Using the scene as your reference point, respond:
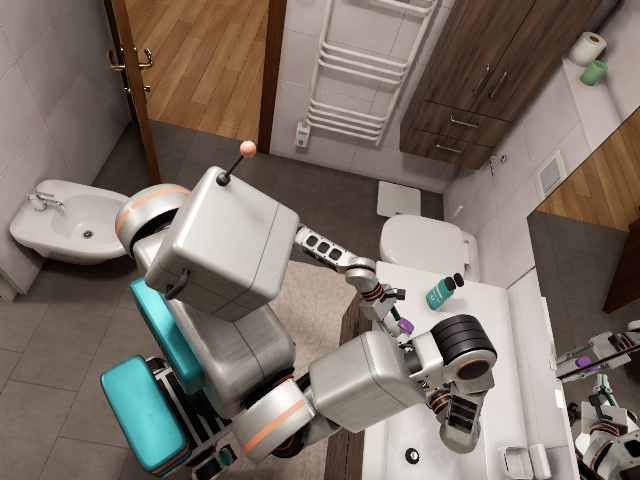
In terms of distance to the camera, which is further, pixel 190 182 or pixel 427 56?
pixel 190 182

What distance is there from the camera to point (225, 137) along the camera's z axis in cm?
286.5

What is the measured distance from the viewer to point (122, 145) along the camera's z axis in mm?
2661

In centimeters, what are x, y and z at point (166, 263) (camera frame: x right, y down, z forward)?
(-21.9, 3.4, 59.4)

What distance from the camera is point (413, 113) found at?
2.23 metres

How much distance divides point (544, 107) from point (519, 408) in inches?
52.27

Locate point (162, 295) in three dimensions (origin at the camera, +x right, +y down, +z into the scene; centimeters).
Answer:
(-31.0, 10.9, 81.7)

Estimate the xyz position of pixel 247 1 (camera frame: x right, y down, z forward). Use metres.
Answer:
(-0.670, -2.203, 3.840)

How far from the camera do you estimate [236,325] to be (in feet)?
2.63

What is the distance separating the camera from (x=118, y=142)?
8.755 feet

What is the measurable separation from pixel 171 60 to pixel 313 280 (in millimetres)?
2118

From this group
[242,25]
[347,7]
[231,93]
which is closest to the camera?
[347,7]

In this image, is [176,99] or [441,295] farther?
[176,99]

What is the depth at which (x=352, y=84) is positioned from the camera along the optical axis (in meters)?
2.33

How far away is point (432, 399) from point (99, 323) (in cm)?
170.3

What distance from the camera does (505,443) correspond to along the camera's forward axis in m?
1.25

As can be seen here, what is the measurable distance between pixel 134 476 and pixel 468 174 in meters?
2.35

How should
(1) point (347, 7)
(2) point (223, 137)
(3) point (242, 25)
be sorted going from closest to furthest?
(1) point (347, 7), (2) point (223, 137), (3) point (242, 25)

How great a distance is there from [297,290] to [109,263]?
101.4 centimetres

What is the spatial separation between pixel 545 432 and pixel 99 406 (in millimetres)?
1763

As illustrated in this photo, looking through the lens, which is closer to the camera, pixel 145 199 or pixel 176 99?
pixel 145 199

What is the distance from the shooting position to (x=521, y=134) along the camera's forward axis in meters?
2.04

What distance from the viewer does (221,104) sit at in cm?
303.5
